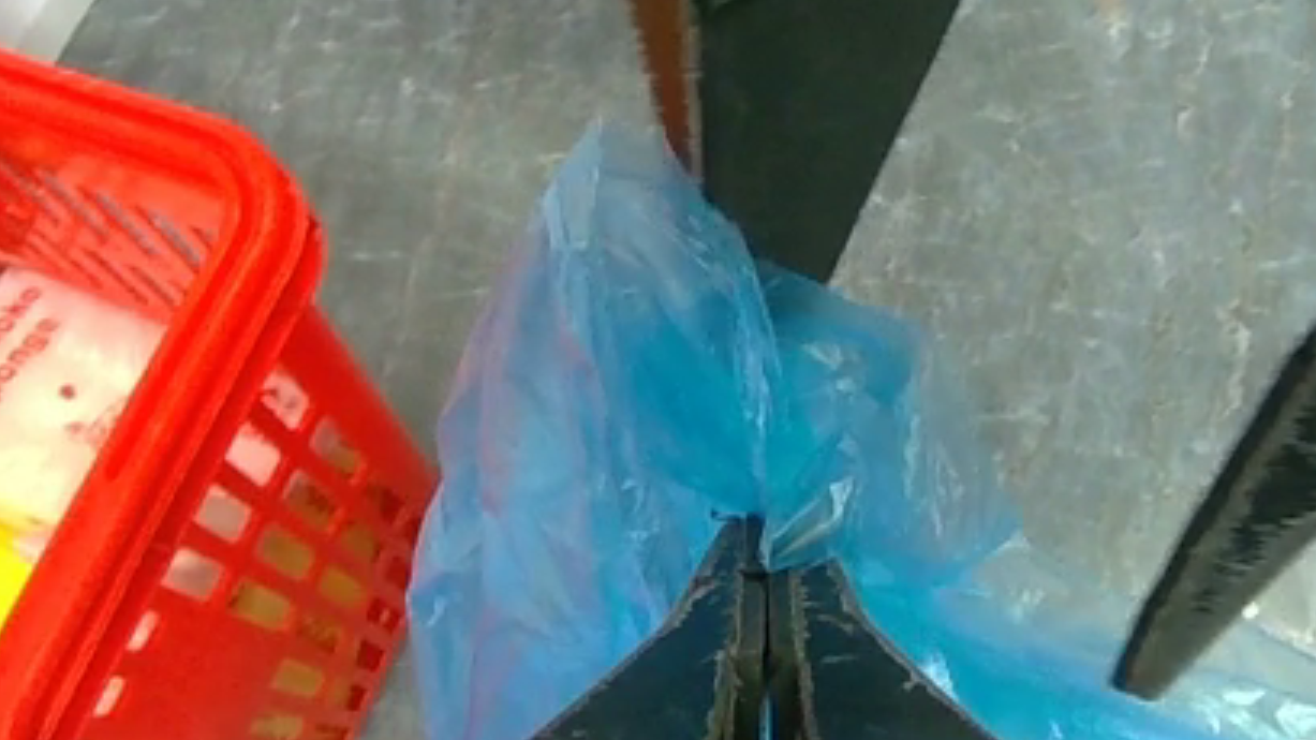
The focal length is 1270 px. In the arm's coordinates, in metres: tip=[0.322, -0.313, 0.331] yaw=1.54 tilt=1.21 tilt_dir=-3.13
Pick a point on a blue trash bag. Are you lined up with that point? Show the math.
Blue trash bag: at (654, 384)
Going straight down, the gripper lands at: (768, 552)
Gap right in the picture: about -0.010 m
Gap up in the picture: about 0.016 m
Picture right, in the arm's axes = (cos(yaw), sin(yaw)) = (cos(1.54), sin(1.54)) = (0.031, 1.000)
Picture up, in the arm's axes = (-sin(yaw), cos(yaw)) = (-1.000, 0.031)
Move = gap right * picture right + gap up * picture up = -0.010 * (0.031, 1.000) + 0.016 * (-1.000, 0.031) = (-0.016, -0.010) m
Target = tip + move = (0.322, -0.313) + (-0.016, -0.010) = (0.306, -0.323) m
Distance to move = sqrt((-0.016)^2 + (-0.010)^2) = 0.019 m
Lined up (within 0.02 m)? 0.019 < 0.02, so yes
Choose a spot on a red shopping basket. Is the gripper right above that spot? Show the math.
Red shopping basket: at (210, 609)
Going straight down, the gripper lands at: (768, 552)
Gap right in the picture: about -0.155 m
Gap up in the picture: about 0.020 m, after correcting for the viewing angle (in raw pixels, the point is below the landing spot)
Picture right, in the arm's axes = (cos(yaw), sin(yaw)) = (cos(1.54), sin(1.54)) = (0.031, 1.000)
Picture up, in the arm's axes = (-sin(yaw), cos(yaw)) = (-1.000, 0.031)
Move = gap right * picture right + gap up * picture up = -0.155 * (0.031, 1.000) + 0.020 * (-1.000, 0.031) = (-0.025, -0.154) m
Target = tip + move = (0.322, -0.313) + (-0.025, -0.154) = (0.297, -0.467) m
Distance to move = sqrt((-0.025)^2 + (-0.154)^2) = 0.156 m
Lined up (within 0.02 m)? 0.156 >= 0.02, so no
